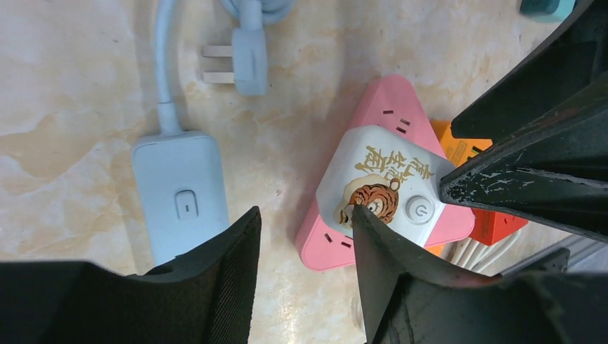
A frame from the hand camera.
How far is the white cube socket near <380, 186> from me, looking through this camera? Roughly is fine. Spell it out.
fifteen centimetres
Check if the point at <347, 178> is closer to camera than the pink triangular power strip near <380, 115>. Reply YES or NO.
YES
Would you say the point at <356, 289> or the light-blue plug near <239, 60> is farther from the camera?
the point at <356, 289>
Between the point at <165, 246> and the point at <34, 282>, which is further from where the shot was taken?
the point at <165, 246>
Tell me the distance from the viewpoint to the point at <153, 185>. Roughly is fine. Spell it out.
sixteen centimetres
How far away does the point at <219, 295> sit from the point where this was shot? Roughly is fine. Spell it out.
seven centimetres
